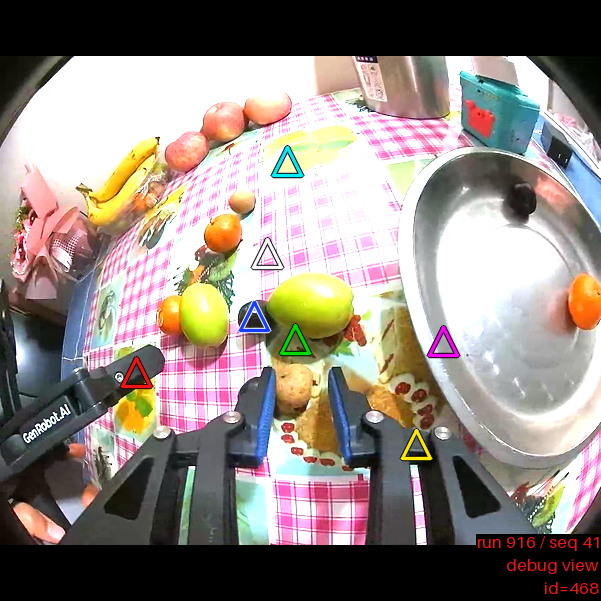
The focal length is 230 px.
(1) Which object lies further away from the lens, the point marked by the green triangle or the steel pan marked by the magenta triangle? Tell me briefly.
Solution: I'd go with the point marked by the green triangle.
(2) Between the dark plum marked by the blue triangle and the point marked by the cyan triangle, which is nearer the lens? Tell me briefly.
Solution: The dark plum marked by the blue triangle is nearer.
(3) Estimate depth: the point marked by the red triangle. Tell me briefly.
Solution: It's roughly 9.5 cm from the lens.
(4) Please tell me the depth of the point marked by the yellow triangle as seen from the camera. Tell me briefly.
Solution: It's roughly 6.5 cm from the lens.
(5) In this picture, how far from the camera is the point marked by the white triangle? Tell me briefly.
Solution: Roughly 18.4 cm from the viewpoint.
